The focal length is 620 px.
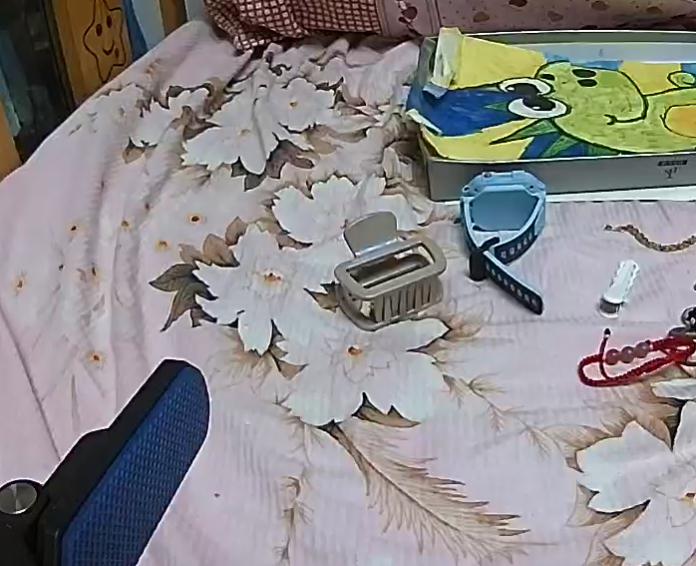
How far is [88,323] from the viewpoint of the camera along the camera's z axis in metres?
0.35

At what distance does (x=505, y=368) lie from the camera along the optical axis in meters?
0.31

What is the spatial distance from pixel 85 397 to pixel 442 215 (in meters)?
0.27

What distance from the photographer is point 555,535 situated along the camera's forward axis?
0.763 feet

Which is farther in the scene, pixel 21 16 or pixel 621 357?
pixel 21 16

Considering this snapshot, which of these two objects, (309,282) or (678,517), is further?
(309,282)

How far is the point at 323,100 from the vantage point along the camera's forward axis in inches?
23.49

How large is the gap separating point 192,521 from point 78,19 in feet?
1.78

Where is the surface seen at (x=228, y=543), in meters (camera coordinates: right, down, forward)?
(-0.055, 0.114, 0.248)

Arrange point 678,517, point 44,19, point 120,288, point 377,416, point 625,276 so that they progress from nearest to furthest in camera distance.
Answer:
point 678,517
point 377,416
point 625,276
point 120,288
point 44,19

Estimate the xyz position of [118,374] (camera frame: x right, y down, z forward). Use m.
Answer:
(-0.131, 0.054, 0.328)

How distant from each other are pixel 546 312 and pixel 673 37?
0.43 metres

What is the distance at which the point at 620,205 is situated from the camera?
41.1cm

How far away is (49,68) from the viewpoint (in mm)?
1615

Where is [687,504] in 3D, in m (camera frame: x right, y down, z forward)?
(0.142, 0.104, 0.228)

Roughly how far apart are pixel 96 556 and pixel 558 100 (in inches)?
22.03

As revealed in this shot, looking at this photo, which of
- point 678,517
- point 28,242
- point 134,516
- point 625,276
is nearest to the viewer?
point 134,516

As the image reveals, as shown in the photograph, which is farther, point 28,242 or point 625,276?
point 28,242

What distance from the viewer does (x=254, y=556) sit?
243 mm

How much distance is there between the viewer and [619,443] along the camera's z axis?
0.26 meters

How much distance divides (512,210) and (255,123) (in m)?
0.28

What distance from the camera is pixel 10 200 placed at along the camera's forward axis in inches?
17.56

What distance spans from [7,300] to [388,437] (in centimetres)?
27.6
